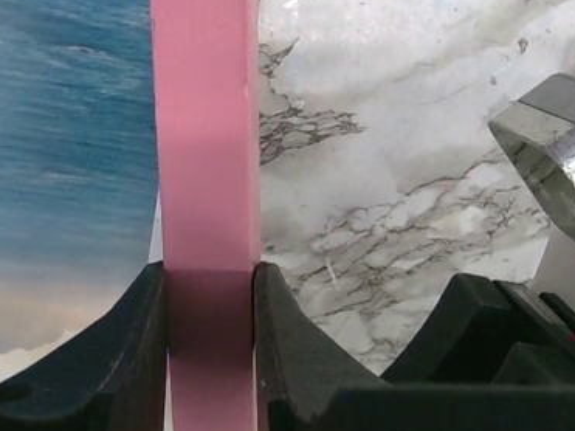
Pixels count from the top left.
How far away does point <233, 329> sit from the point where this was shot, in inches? 5.4 in
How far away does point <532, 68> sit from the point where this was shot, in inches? 13.6 in
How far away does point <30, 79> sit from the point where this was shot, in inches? 10.0 in
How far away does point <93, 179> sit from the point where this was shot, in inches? 10.8 in
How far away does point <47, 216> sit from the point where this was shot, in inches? 10.7 in
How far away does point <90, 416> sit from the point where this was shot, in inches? 2.7 in
